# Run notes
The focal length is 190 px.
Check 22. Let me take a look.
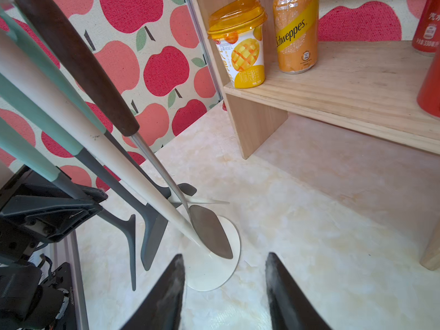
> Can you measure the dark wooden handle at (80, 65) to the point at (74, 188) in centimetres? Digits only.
12.0
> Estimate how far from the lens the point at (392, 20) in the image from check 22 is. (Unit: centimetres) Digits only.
33.2
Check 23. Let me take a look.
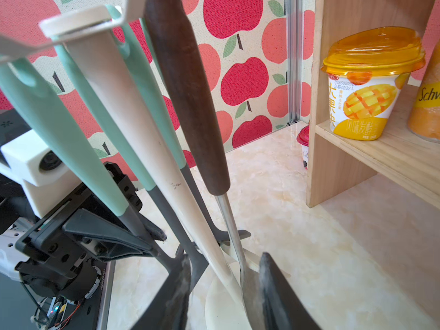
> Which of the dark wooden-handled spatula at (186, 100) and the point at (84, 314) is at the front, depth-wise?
dark wooden-handled spatula at (186, 100)
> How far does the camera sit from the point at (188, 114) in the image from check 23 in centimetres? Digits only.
9.6
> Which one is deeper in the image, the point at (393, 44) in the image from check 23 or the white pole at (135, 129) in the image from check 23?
point at (393, 44) in the image from check 23
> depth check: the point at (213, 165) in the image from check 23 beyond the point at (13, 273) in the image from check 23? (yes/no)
no
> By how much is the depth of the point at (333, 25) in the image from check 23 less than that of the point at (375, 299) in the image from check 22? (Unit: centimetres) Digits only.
3.7
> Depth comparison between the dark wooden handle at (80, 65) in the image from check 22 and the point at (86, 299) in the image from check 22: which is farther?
point at (86, 299) in the image from check 22
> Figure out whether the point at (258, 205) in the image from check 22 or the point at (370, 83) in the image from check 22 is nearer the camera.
point at (370, 83) in the image from check 22
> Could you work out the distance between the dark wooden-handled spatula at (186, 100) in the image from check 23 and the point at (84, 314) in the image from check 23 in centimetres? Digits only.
50.1
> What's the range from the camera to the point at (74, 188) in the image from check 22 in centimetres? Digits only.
19.6
